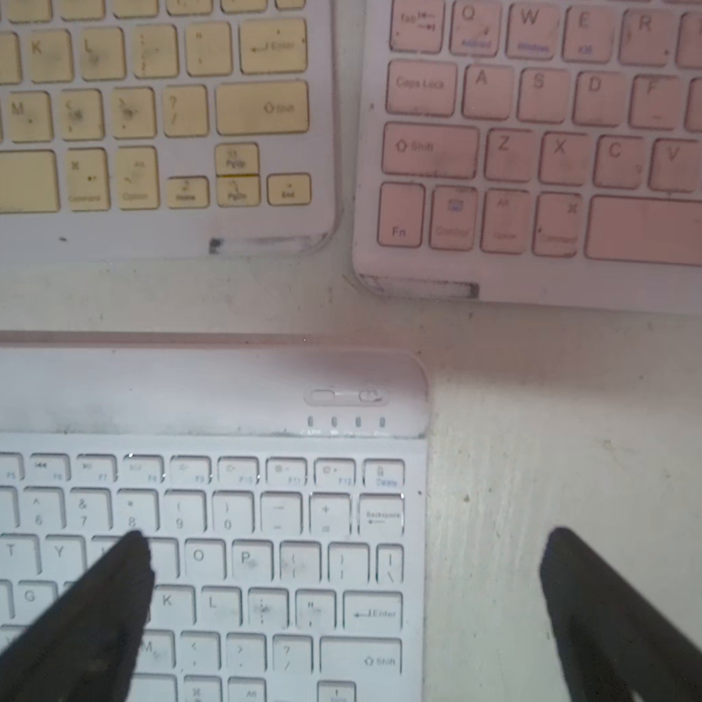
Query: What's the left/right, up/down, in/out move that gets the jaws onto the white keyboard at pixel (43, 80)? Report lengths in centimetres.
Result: 10.0 centimetres to the left, 8.2 centimetres up, 9.7 centimetres forward.
